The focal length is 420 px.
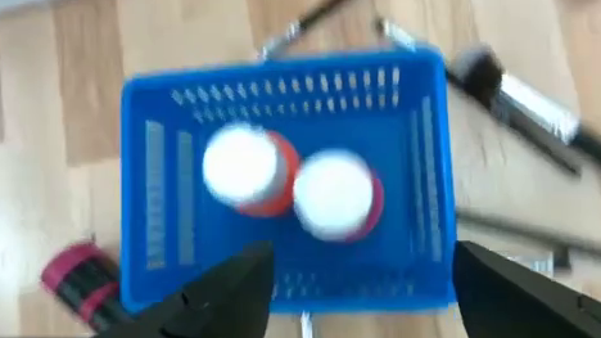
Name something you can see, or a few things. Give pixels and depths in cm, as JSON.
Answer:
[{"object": "blue square rack", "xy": [159, 171], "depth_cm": 22.9}]

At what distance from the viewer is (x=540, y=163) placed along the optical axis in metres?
0.220

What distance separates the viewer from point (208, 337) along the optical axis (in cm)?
6.3

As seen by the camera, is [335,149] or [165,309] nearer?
[165,309]

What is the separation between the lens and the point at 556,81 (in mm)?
223

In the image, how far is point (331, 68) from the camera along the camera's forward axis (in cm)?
19.5

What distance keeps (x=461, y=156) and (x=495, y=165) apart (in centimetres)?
1.9

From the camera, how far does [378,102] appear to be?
0.229 metres

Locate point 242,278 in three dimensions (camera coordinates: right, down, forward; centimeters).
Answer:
(-1.1, 2.1, 8.0)

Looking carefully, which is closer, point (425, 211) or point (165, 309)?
point (165, 309)

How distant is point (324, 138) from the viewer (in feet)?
0.805

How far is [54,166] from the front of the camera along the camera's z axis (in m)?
0.281

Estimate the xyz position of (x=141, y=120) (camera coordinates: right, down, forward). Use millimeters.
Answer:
(-82, -25, 222)

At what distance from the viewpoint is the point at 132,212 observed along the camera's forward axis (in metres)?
0.206

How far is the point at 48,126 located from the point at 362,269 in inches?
8.86

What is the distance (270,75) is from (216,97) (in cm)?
3.7

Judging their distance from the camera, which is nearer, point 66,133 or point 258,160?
point 258,160

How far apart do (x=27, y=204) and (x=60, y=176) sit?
3.0cm
